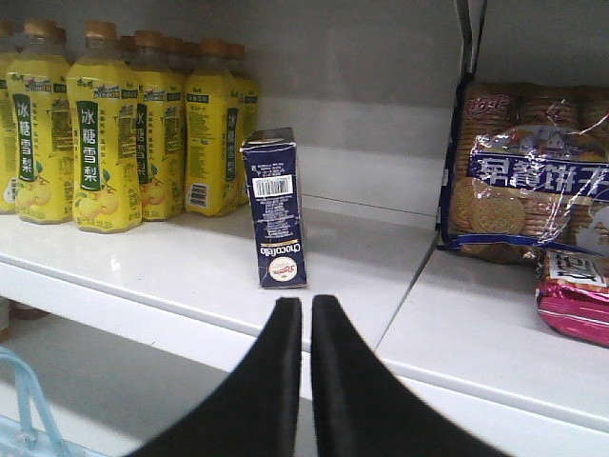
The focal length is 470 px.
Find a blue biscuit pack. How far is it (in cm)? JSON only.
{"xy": [269, 149], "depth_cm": 36.6}
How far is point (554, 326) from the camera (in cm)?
33.3
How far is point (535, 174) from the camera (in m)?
0.47
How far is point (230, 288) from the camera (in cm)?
39.6
